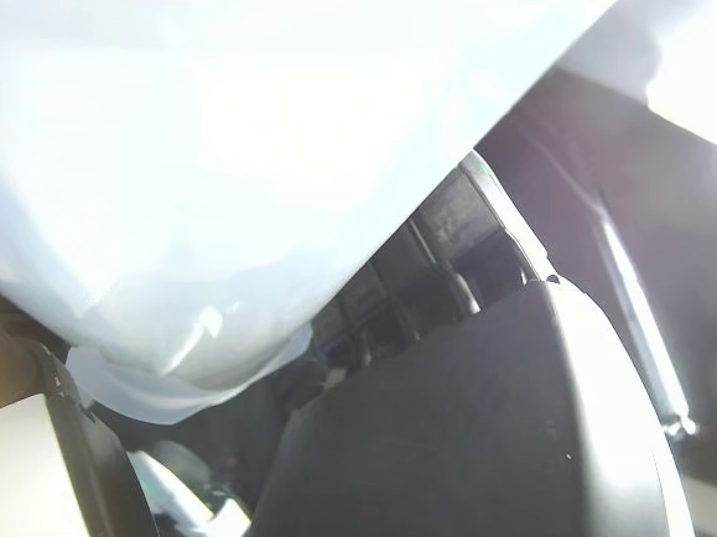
**Question:** Work out how far the spot at <618, 72> is from the camera's viewpoint. I need it in cm. Return JSON.
**Answer:** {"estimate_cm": 38.1}

**Question:** Judging from the image, how far is the spot at <685, 79> from the spot at <618, 72>? I need it in cm. Return JSON.
**Answer:** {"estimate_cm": 5.8}

**Question:** what is distance of the spot at <701, 16> to the camera
I need it in cm. Return JSON.
**Answer:** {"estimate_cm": 31.5}

